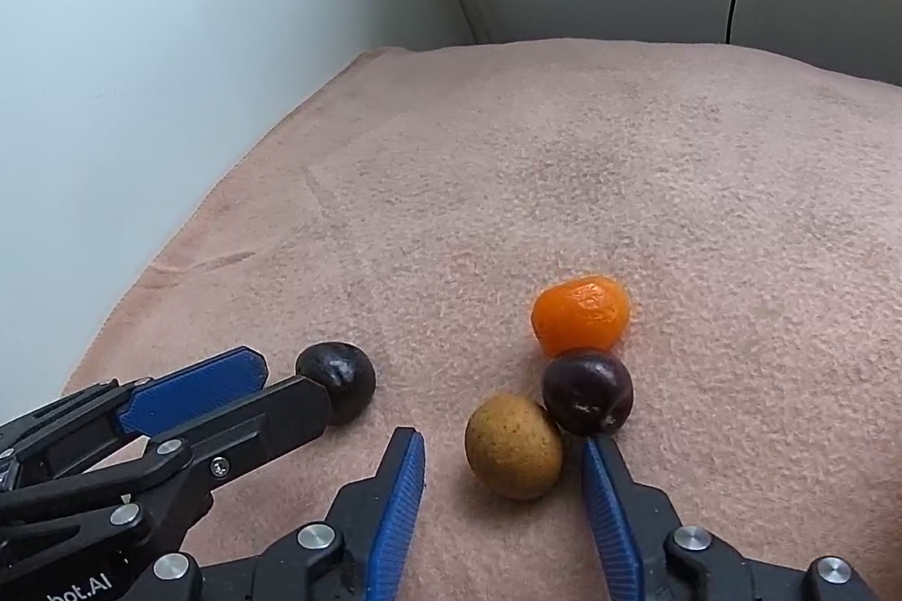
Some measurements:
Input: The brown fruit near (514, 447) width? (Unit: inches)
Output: 0.9
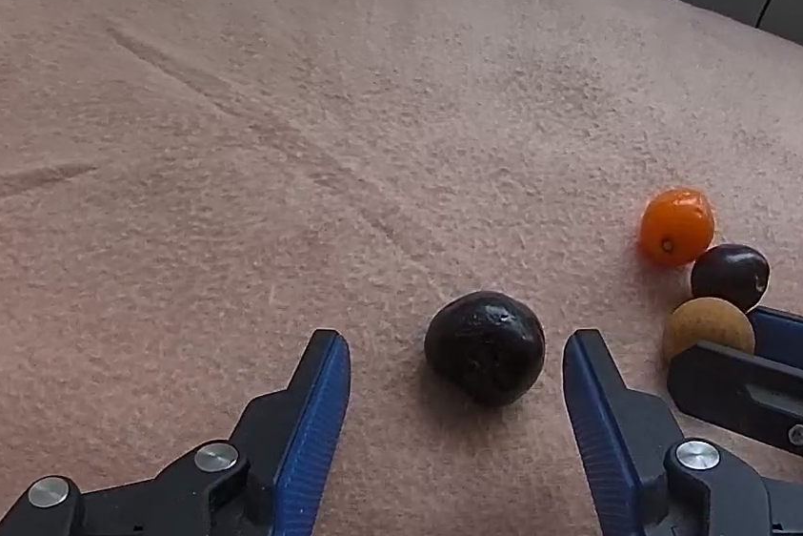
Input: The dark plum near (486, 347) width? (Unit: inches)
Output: 1.1
